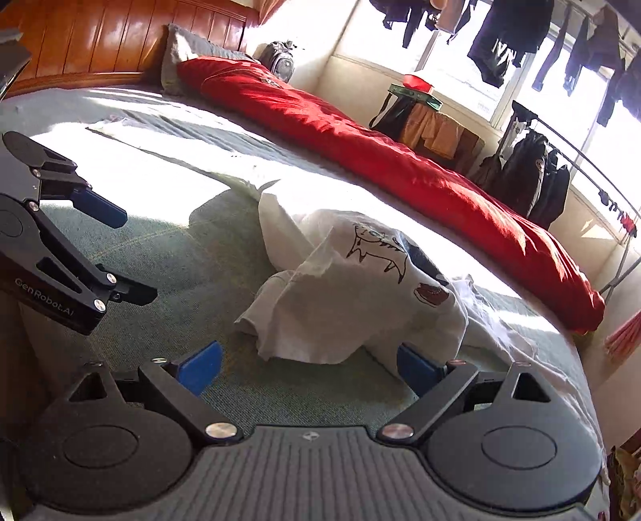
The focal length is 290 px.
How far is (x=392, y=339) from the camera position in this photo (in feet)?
0.809

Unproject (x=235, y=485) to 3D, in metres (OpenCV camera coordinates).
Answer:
(-0.013, 0.036, 0.041)

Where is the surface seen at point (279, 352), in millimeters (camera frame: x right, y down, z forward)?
(-21, 51, 192)

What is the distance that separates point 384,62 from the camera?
81.97 inches

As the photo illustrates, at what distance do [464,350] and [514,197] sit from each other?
56.23 inches

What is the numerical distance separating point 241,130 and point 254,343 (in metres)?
0.729

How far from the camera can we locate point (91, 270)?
0.130 m

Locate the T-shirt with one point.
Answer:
(360,296)

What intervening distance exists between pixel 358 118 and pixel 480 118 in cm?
106.4

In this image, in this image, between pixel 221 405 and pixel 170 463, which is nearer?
pixel 170 463

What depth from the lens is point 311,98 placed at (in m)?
1.119

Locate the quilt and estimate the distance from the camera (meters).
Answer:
(400, 160), 0.759 meters

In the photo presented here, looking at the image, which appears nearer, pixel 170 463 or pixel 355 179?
pixel 170 463

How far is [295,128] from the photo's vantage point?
0.822 m

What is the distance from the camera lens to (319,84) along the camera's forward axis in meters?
2.409

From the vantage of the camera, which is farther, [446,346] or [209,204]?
[209,204]

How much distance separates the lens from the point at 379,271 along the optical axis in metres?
0.202

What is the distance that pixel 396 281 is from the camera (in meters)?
0.204

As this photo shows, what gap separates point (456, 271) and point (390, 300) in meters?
0.381

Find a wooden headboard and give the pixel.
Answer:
(99,35)
